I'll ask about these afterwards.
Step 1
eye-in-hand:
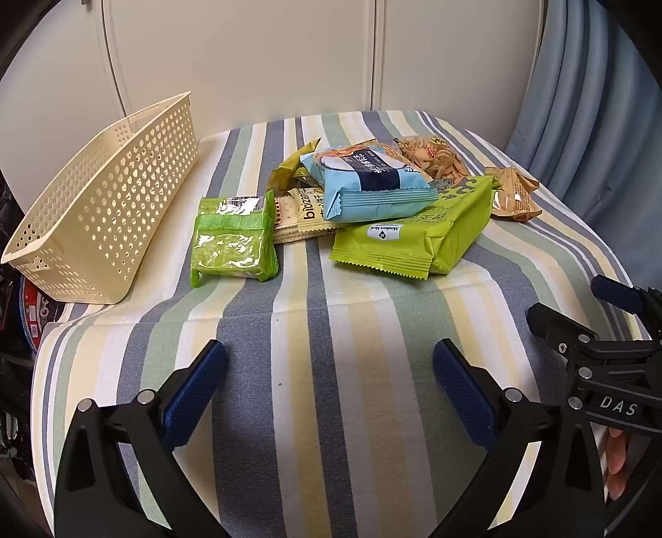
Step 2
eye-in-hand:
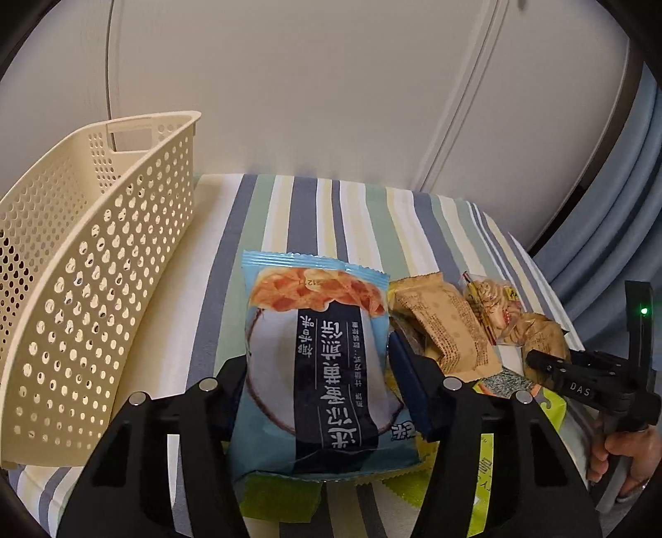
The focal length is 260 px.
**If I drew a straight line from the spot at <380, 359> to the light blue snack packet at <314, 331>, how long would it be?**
3.0 cm

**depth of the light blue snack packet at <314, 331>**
9.3 cm

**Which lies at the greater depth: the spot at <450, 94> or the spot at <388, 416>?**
the spot at <450, 94>

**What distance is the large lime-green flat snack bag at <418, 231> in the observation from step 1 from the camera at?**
13.8 cm

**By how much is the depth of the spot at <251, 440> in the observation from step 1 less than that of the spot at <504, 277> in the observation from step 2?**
18.7 cm

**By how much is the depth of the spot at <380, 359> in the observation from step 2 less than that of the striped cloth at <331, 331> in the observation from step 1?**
3.2 cm

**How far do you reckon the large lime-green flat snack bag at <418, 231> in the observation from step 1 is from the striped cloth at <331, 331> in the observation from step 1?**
7.3 cm

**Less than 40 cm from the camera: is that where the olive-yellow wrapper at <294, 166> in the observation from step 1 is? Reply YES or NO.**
YES

